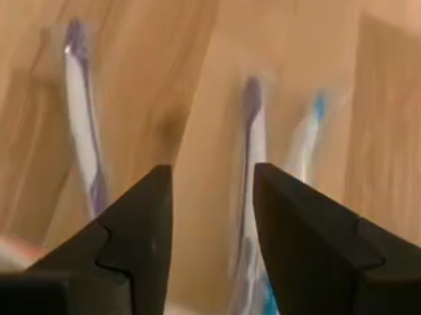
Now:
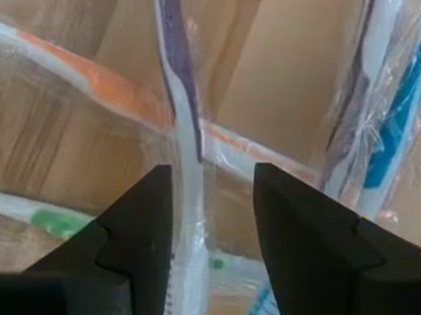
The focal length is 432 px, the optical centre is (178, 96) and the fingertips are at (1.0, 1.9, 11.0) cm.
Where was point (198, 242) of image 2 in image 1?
out of view
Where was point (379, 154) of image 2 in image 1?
[268, 302]
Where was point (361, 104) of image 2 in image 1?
[249, 264]
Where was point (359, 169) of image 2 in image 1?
out of view
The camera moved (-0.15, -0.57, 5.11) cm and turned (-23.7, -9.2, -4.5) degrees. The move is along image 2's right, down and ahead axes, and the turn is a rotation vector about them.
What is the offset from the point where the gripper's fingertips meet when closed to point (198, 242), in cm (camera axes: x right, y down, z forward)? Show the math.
In image 1: out of view, so can't triangulate
Depth by eye: about 13.8 cm
Right of the camera = (x - centre x) * depth / focal length = (198 - 178) * 13.8 / 432 = 0.6 cm
Down from the camera = (y - centre y) * depth / focal length = (242 - 96) * 13.8 / 432 = 4.7 cm
From the fingertips = (right, down, depth) - fingertips = (0.6, 4.7, 13.8) - (1.0, 1.9, 11.0) = (-0.4, 2.8, 2.8) cm
Between the fingers? no
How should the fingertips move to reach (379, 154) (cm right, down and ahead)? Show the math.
In image 1: (268, 302)
Lens distortion: small
Without the rotation = (268, 302) rotated by (23.7, 9.2, 4.5) degrees = (322, 122)
Shift in x = 322 - 379 = -57 px
Pixels from centre = 322 - 178 = 144 px
Depth = (focal length * move right - pixels from centre * move ahead) / shift = (432 * (-0.15) - 144 * 5.11) / (-57) = (-64.8 - 735.84) / (-57) = -800.64 / (-57) = 14.0 cm
Right of the camera = (x - centre x) * depth / focal length = (379 - 178) * 14.0 / 432 = 6.5 cm
Down from the camera = (y - centre y) * depth / focal length = (154 - 96) * 14.0 / 432 = 1.9 cm
From the fingertips = (right, down, depth) - fingertips = (6.5, 1.9, 14.0) - (1.0, 1.9, 11.0) = (5.5, 0.0, 3.0) cm
Between the fingers? no
